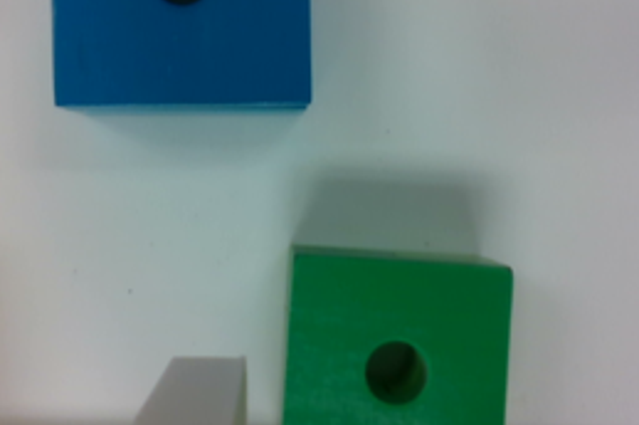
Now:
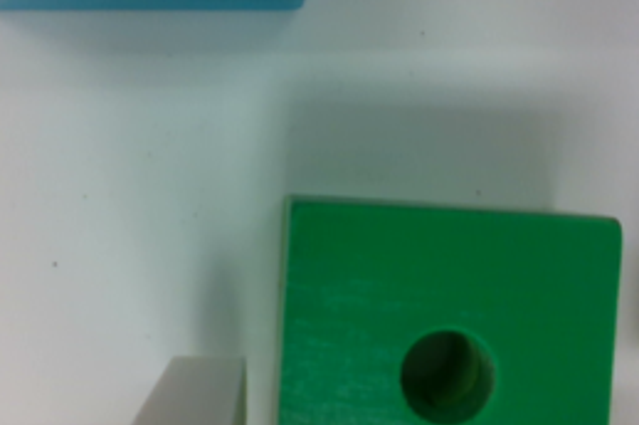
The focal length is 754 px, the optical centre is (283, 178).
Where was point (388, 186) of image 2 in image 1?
[364, 239]
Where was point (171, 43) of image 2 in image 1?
[213, 137]
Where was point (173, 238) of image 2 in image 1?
[212, 273]
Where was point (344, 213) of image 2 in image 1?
[329, 262]
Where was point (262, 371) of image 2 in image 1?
[273, 369]
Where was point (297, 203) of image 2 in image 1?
[298, 255]
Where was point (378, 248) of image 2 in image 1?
[351, 285]
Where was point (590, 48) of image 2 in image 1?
[507, 143]
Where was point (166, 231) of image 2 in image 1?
[207, 268]
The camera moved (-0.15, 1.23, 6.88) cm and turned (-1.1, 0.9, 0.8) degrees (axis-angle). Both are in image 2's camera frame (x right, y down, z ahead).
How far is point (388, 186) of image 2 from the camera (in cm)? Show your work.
In image 1: (364, 239)
Lens distortion: small
Corrected for the turn = (364, 239) rotated by (1.1, -0.9, -0.8) degrees = (353, 223)
Shift in y = 223 - 186 = 37 px
Pixels from centre = 223 - 178 = 45 px
Depth = (focal length × move down - pixels from centre × move ahead) / shift = (754 × 1.23 - 45 × 6.88) / 37 = (927.42 - 309.6) / 37 = 617.82 / 37 = 16.7 cm
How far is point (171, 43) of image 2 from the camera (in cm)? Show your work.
In image 1: (213, 137)
Lens distortion: small
Corrected for the turn = (213, 137) rotated by (1.1, -0.9, -0.8) degrees = (200, 123)
Shift in y = 123 - 43 = 80 px
Pixels from centre = 123 - 178 = -55 px
Depth = (focal length × move down - pixels from centre × move ahead) / shift = (754 × 1.23 - (-55) × 6.88) / 80 = (927.42 - (-378.4)) / 80 = 1305.82 / 80 = 16.3 cm
